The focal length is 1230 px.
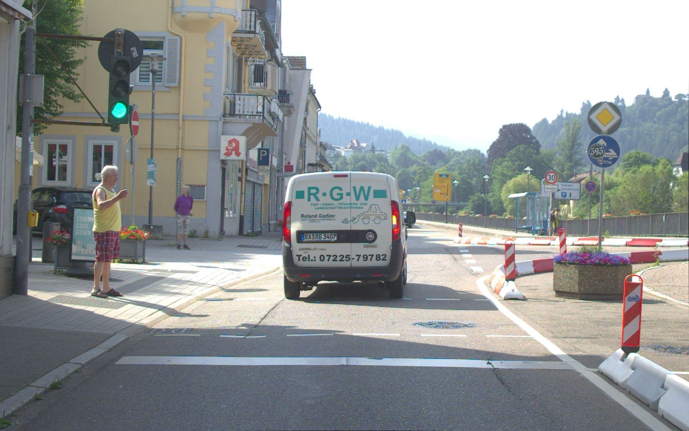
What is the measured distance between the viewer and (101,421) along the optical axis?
8.10 meters

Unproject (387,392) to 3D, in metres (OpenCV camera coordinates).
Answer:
(0.34, 1.35, 9.26)

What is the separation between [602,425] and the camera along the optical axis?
8181 millimetres

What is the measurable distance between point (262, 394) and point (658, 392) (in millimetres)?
2938

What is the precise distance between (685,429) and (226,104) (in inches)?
1352

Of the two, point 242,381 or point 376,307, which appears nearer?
point 242,381

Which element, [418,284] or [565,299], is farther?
[418,284]

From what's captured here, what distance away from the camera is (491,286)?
67.8ft

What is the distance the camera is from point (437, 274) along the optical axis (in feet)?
77.8

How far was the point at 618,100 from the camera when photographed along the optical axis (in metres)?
21.9

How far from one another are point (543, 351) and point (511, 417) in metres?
3.55

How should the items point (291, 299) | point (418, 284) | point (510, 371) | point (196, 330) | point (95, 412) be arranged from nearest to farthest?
point (95, 412) → point (510, 371) → point (196, 330) → point (291, 299) → point (418, 284)

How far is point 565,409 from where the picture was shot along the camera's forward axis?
28.6 ft

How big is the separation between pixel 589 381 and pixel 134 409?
150 inches

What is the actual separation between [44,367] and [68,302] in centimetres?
530

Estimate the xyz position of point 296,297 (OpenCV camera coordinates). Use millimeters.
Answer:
(-663, 1254, 17943)

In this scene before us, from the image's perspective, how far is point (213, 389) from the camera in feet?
31.0

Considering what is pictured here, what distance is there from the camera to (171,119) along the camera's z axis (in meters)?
41.6

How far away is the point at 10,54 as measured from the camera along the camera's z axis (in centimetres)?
1534

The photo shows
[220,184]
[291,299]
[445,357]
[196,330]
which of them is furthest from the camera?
[220,184]

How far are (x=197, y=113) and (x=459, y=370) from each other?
3194 cm

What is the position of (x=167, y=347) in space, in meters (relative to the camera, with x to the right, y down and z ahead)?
(-1.68, 1.31, 11.85)
